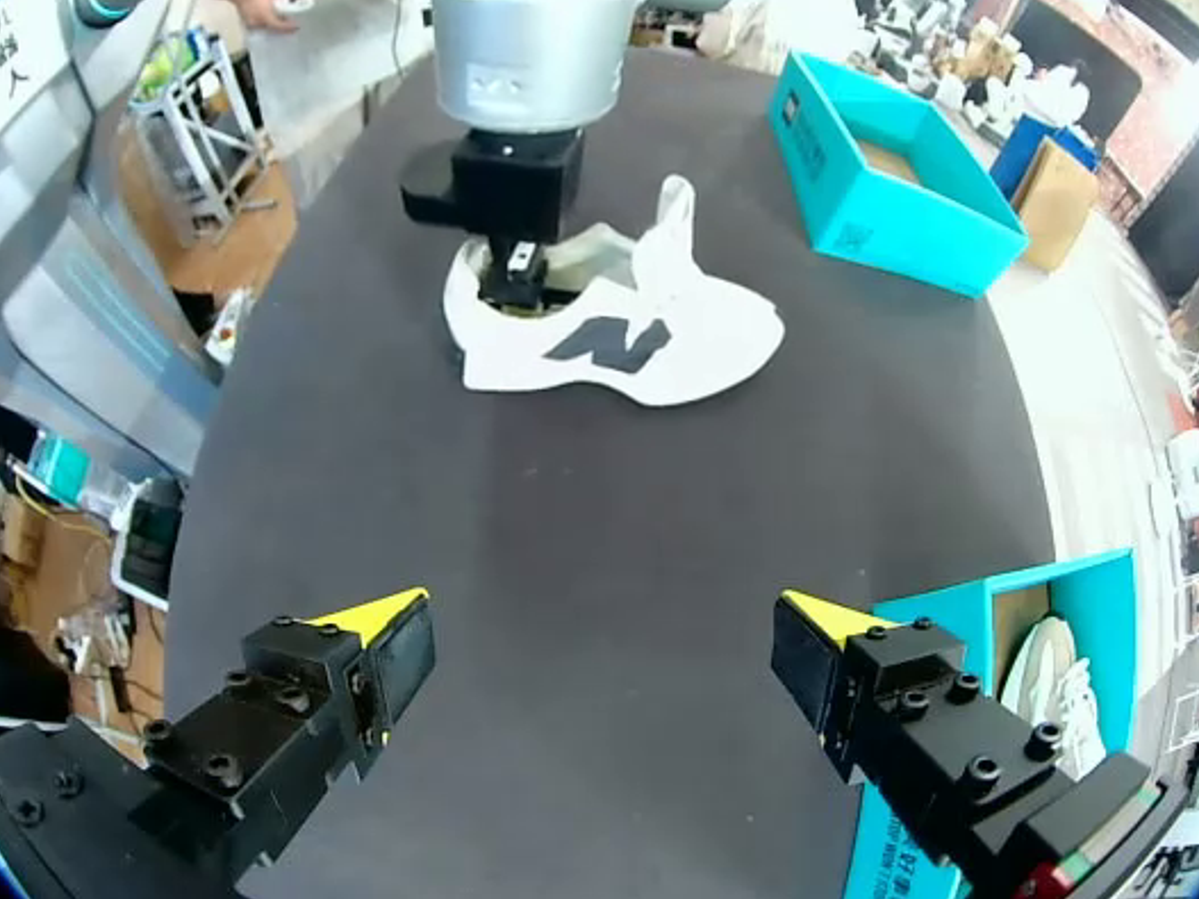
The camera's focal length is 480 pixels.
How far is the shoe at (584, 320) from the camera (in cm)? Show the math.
Physical span ≈ 22.4 cm
Opposite edges: (462, 361), (717, 277)
Span in pixels = √((717 - 462)² + (361 - 277)²) = 268 px
Distance = focal length · physical span / span in pixels = 480 · 22.4 / 268 = 40.1 cm
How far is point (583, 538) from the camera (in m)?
0.363
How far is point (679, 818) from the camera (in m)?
0.274
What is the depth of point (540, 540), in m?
0.359
